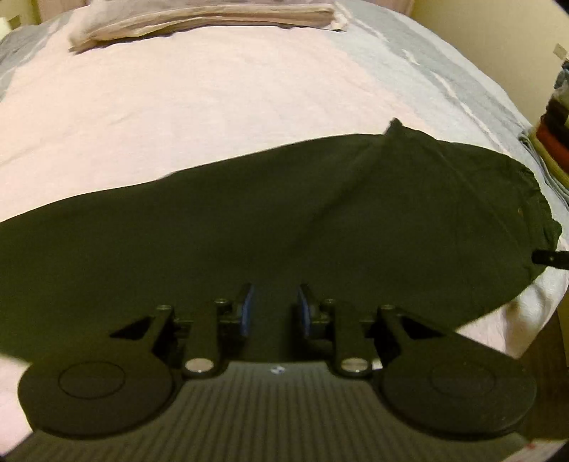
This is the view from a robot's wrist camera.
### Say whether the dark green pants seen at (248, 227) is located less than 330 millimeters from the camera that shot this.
yep

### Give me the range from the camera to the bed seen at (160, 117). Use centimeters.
Estimated at 29.7 centimeters.

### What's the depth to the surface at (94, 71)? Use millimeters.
Estimated at 360 millimeters.

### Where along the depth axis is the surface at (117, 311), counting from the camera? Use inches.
The depth is 6.7 inches.

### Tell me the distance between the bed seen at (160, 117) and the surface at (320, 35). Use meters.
Somewhere around 0.508 meters.

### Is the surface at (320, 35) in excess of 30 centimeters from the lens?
yep

